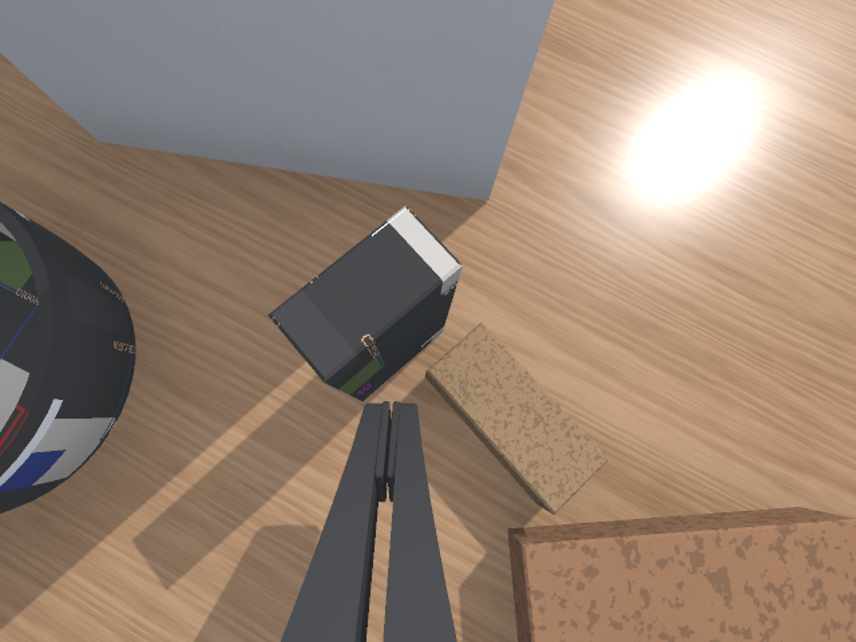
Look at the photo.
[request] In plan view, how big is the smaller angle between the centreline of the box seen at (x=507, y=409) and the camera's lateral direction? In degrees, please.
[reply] 48 deg
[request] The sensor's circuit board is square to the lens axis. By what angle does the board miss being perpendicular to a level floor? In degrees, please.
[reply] 77 deg
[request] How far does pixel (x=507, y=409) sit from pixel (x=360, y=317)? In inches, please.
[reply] 3 in
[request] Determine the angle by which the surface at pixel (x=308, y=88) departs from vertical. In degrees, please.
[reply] 0 deg
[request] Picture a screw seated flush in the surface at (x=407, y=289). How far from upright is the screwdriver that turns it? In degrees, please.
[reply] 0 deg
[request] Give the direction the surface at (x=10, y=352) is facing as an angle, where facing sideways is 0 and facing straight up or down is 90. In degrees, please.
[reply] 90 deg
